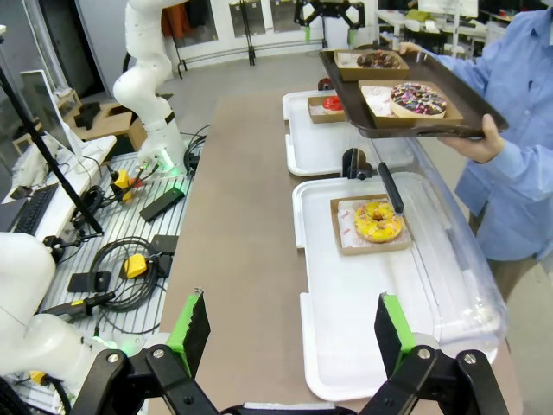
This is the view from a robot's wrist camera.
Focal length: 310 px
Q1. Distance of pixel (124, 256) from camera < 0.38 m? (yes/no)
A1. no

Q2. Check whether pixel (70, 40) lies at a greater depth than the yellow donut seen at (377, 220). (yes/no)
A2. yes

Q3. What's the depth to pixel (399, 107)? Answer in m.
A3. 0.450

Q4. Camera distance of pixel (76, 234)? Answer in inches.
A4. 36.1

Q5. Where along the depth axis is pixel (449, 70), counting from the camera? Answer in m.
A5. 0.533

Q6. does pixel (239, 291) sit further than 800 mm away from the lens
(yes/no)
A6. no

